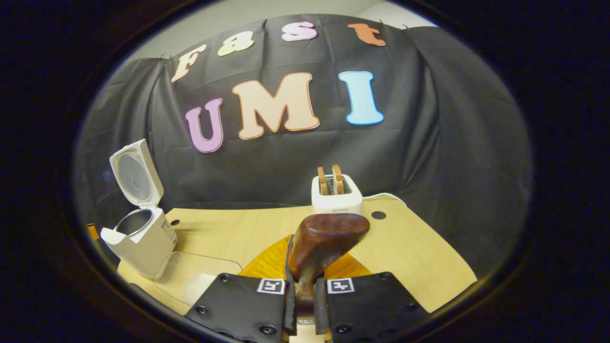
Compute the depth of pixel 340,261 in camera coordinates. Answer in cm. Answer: About 9.1cm
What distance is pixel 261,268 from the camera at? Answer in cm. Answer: About 8.2cm
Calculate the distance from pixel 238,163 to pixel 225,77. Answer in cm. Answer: About 50.8cm
